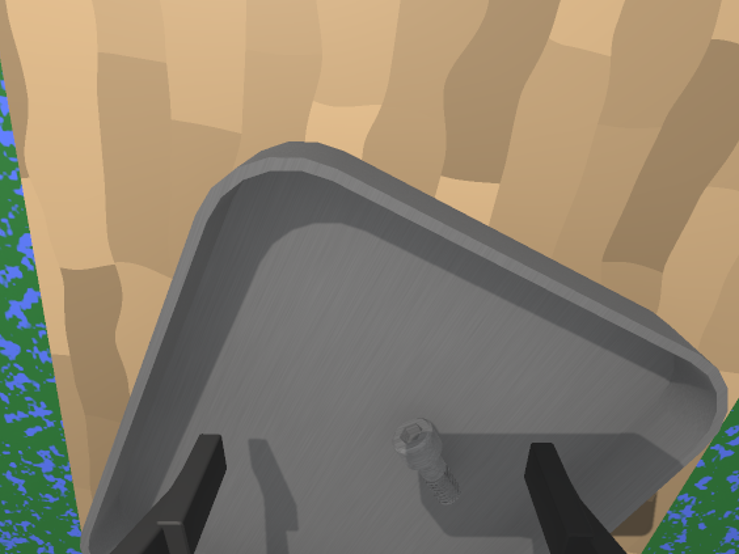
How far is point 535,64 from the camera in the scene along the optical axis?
0.119 metres

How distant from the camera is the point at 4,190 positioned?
0.138m

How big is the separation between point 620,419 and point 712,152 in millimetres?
94

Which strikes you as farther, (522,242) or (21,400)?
(21,400)

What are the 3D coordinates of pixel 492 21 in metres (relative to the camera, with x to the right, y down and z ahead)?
(0.031, -0.065, 0.115)

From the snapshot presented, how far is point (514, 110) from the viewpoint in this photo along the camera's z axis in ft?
0.407

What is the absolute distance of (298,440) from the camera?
0.173 metres

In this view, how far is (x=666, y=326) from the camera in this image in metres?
0.138

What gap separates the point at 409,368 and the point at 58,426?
13.9cm

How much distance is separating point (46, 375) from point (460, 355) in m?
0.150

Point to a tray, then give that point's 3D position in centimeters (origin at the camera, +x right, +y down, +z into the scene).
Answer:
(372, 349), at (0.1, 2.4, 15.4)

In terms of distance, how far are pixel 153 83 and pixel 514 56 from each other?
0.317ft

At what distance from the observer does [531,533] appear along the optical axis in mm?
187

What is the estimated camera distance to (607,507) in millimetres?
160

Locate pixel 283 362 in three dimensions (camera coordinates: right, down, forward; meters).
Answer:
(-0.030, 0.029, 0.158)

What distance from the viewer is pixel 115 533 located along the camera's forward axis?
7.29 inches
